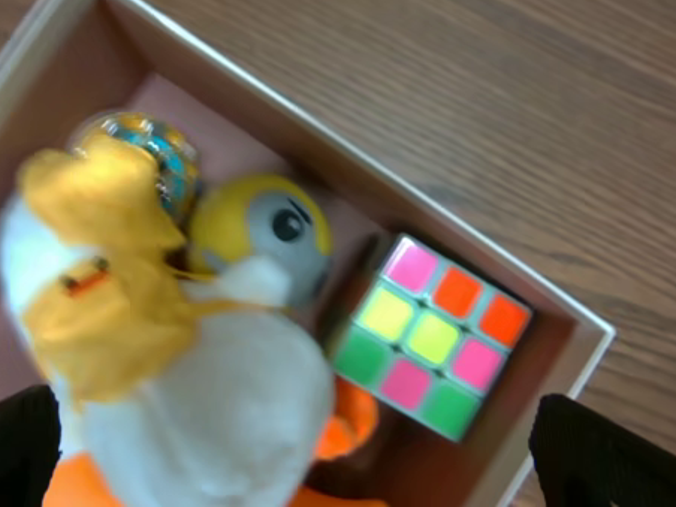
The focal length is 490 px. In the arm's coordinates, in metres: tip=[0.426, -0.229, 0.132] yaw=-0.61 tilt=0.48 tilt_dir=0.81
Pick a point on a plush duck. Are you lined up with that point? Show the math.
Plush duck: at (189, 377)
Spot straight below the gripper: (283, 357)
Offset right in the picture ≈ -0.026 m
Offset up in the picture ≈ -0.003 m
Picture right, in the arm's axes = (cos(yaw), sin(yaw)) = (cos(-0.61), sin(-0.61)) = (0.820, -0.573)
Picture up, in the arm's axes = (-sin(yaw), cos(yaw)) = (0.573, 0.820)
Move = offset right × picture right + offset up × picture up = -0.026 × (0.820, -0.573) + (-0.003) × (0.573, 0.820) = (-0.023, 0.012) m
Goal = tip + move = (0.426, -0.229) + (-0.023, 0.012) = (0.403, -0.217) m
Distance to move = √((-0.023)² + 0.012²) = 0.026 m
Lined up (within 0.02 m)? 0.026 ≥ 0.02, so no
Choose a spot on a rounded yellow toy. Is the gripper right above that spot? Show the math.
Rounded yellow toy: at (256, 216)
Spot straight below the gripper: (283, 357)
Offset right in the picture ≈ -0.008 m
Offset up in the picture ≈ 0.043 m
Picture right, in the arm's axes = (cos(yaw), sin(yaw)) = (cos(-0.61), sin(-0.61)) = (0.820, -0.573)
Picture up, in the arm's axes = (-sin(yaw), cos(yaw)) = (0.573, 0.820)
Move = offset right × picture right + offset up × picture up = -0.008 × (0.820, -0.573) + 0.043 × (0.573, 0.820) = (0.018, 0.040) m
Goal = tip + move = (0.426, -0.229) + (0.018, 0.040) = (0.444, -0.189) m
Distance to move = √(0.018² + 0.040²) = 0.044 m
Lined up (within 0.02 m)? 0.044 ≥ 0.02, so no
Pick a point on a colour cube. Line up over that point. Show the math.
Colour cube: at (425, 337)
Spot straight below the gripper: (283, 357)
Offset right in the picture ≈ 0.052 m
Offset up in the picture ≈ 0.000 m
Picture right, in the arm's axes = (cos(yaw), sin(yaw)) = (cos(-0.61), sin(-0.61)) = (0.820, -0.573)
Picture up, in the arm's axes = (-sin(yaw), cos(yaw)) = (0.573, 0.820)
Move = offset right × picture right + offset up × picture up = 0.052 × (0.820, -0.573) + 0.000 × (0.573, 0.820) = (0.043, -0.030) m
Goal = tip + move = (0.426, -0.229) + (0.043, -0.030) = (0.469, -0.259) m
Distance to move = √(0.043² + (-0.030)²) = 0.052 m
Already lined up (within 0.02 m)? 0.052 ≥ 0.02, so no
